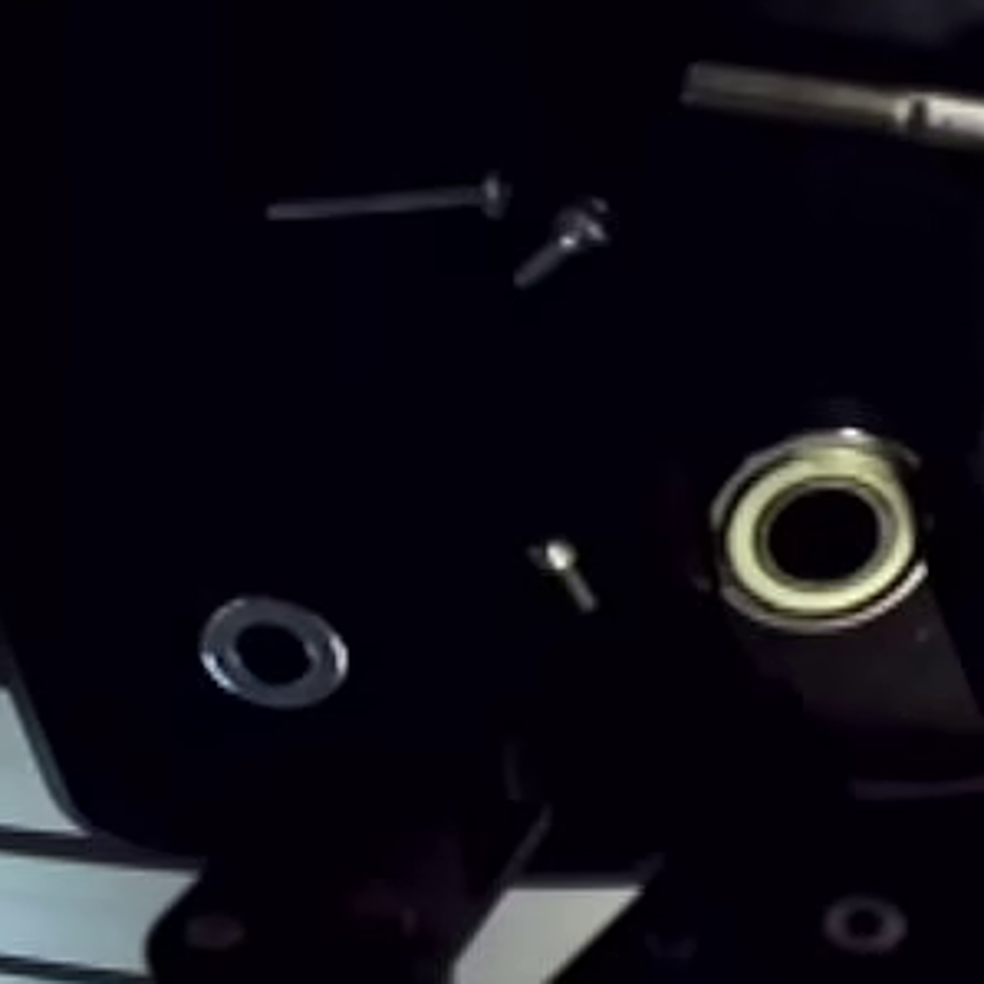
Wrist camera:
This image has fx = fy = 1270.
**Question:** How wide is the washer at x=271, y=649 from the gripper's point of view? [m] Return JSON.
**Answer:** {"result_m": 0.025}

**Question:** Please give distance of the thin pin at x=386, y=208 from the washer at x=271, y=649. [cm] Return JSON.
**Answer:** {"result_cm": 8.0}

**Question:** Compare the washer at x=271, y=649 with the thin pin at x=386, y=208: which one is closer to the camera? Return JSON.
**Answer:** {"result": "thin pin"}

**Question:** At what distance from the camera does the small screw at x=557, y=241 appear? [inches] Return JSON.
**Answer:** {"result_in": 6.2}

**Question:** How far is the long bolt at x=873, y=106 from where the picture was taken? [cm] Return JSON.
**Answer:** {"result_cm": 14.5}

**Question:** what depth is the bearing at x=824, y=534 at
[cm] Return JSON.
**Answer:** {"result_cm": 18.1}

